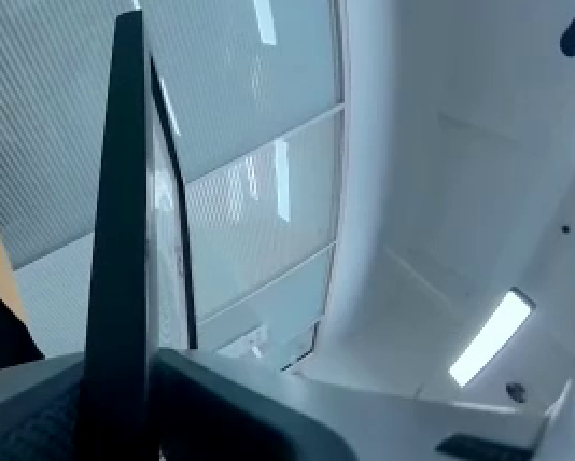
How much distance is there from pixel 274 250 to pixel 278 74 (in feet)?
3.809

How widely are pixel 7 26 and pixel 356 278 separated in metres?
3.413

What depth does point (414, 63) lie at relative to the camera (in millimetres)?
2245

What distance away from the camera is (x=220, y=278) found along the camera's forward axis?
2.058 metres

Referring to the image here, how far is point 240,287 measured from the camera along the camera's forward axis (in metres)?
2.256

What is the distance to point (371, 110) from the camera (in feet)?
7.083

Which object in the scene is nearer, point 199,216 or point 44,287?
point 44,287

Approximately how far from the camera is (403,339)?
413.5 cm

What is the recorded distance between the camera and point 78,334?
61.33 inches

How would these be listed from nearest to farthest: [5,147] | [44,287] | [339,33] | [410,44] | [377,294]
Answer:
[5,147] → [44,287] → [339,33] → [410,44] → [377,294]

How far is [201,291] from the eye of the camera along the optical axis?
6.587 ft

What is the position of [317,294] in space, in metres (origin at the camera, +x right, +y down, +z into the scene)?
(0.280, 0.565, 3.122)

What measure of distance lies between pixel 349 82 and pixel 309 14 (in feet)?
1.634

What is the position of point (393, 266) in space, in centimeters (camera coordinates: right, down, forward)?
(115.7, 38.6, 386.0)

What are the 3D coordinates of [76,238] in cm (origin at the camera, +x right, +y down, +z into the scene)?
(-89.8, 5.2, 122.0)

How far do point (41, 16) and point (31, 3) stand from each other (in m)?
0.056

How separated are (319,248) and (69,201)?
1.913 metres

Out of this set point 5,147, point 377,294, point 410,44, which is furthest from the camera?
point 377,294

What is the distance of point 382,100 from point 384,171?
0.622m

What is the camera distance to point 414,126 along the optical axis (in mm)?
2639

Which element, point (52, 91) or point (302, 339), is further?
point (302, 339)

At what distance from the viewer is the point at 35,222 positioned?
1.047 metres
